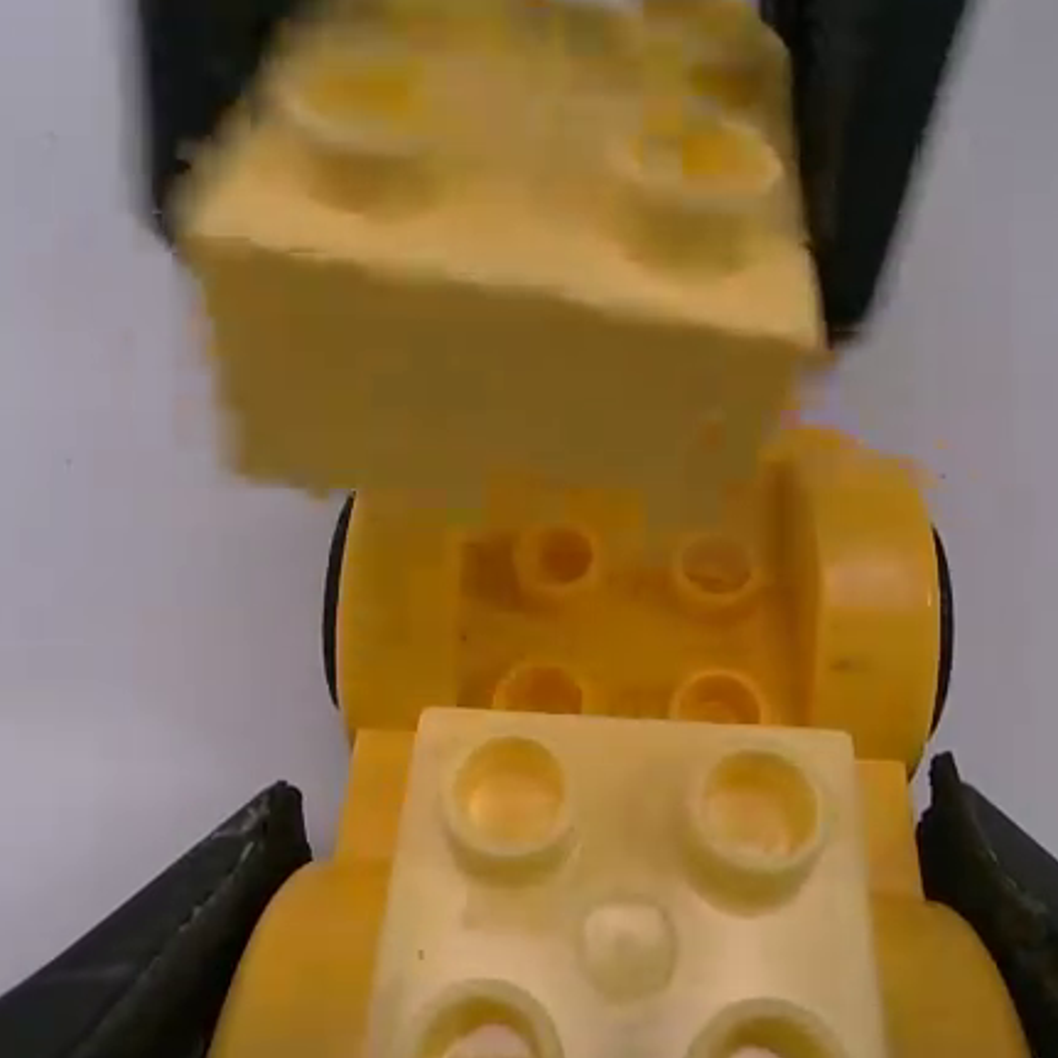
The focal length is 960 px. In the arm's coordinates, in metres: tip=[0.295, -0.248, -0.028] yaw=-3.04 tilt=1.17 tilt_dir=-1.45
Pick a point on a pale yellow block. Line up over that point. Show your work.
Pale yellow block: at (627, 948)
Going straight down, the gripper lands at: (590, 845)
Offset right in the image ≈ 0.003 m
Offset up in the image ≈ -0.017 m
Image right, in the arm's axes = (cos(yaw), sin(yaw)) = (cos(-3.04), sin(-3.04)) = (-0.995, -0.101)
Image up, in the arm's axes = (-sin(yaw), cos(yaw)) = (0.101, -0.995)
Move = offset right * image right + offset up * image up = 0.003 * (-0.995, -0.101) + (-0.017) * (0.101, -0.995) = (-0.005, 0.017) m
New position = tip + move = (0.295, -0.248) + (-0.005, 0.017) = (0.290, -0.231) m
Distance to move = sqrt((-0.005)^2 + 0.017^2) = 0.018 m
Already lined up (within 0.02 m)? 0.018 < 0.02, so yes
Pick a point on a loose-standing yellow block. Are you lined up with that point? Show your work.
Loose-standing yellow block: at (494, 369)
Going straight down, the gripper lands at: (590, 845)
Offset right in the image ≈ -0.002 m
Offset up in the image ≈ 0.005 m
Image right, in the arm's axes = (cos(yaw), sin(yaw)) = (cos(-3.04), sin(-3.04)) = (-0.995, -0.101)
Image up, in the arm's axes = (-sin(yaw), cos(yaw)) = (0.101, -0.995)
Move = offset right * image right + offset up * image up = -0.002 * (-0.995, -0.101) + 0.005 * (0.101, -0.995) = (0.002, -0.005) m
New position = tip + move = (0.295, -0.248) + (0.002, -0.005) = (0.297, -0.253) m
Distance to move = sqrt(0.002^2 + (-0.005)^2) = 0.005 m
Lined up (within 0.02 m)? 0.005 < 0.02, so yes
